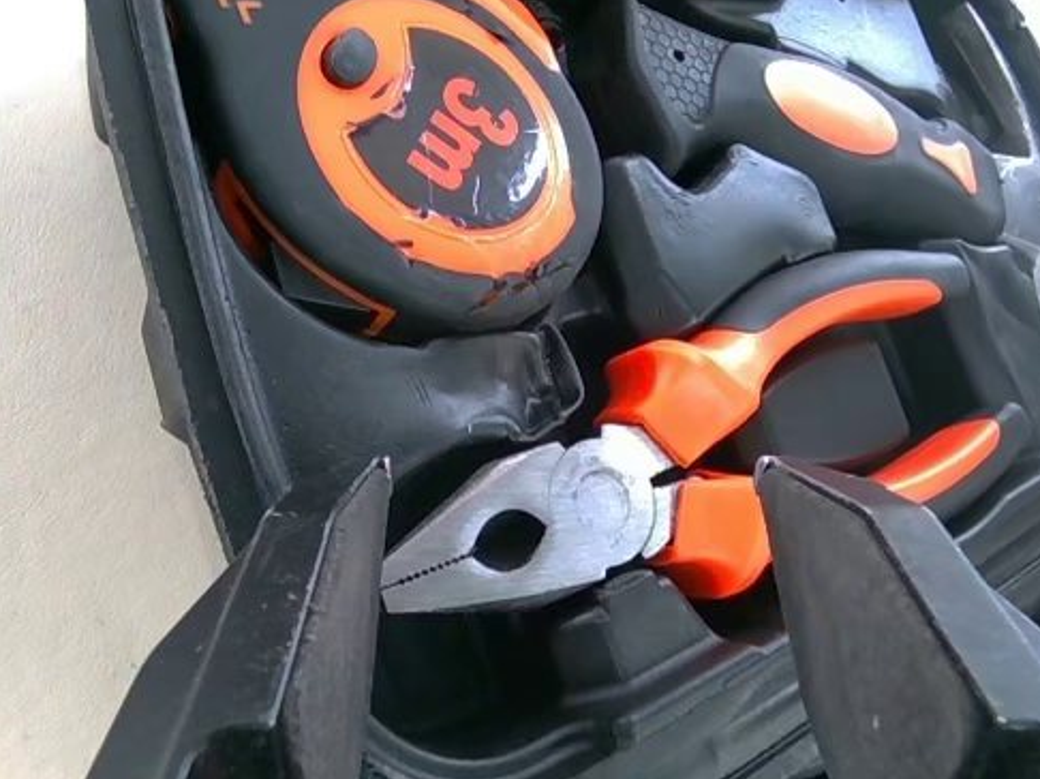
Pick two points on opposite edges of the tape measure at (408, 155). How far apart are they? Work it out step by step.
Physical size ~ 5.8 cm
Endpoints: (217, 148), (598, 162)
Size in the image = sqrt((598 - 217)**2 + (162 - 148)**2) = 381 px
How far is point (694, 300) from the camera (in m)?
0.140
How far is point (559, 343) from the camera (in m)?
0.138
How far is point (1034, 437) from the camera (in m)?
0.181
